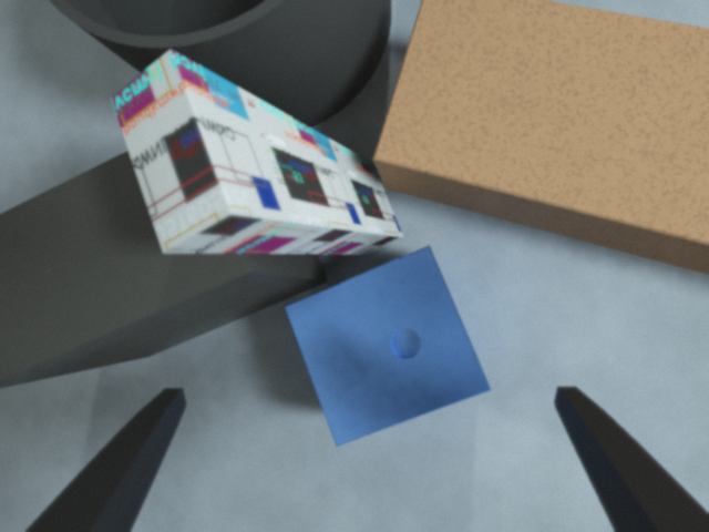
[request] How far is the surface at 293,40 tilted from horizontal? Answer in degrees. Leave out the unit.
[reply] 90
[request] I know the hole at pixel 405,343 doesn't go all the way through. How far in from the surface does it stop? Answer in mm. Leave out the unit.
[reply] 5
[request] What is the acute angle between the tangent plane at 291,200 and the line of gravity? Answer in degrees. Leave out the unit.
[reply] 13
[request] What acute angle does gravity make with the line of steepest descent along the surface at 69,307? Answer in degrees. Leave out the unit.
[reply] 90
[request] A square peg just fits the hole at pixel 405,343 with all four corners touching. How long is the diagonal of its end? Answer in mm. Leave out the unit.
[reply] 11
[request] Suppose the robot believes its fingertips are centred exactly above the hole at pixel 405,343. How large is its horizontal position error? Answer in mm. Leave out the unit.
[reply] 8
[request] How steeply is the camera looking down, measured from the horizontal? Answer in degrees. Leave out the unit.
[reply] 79
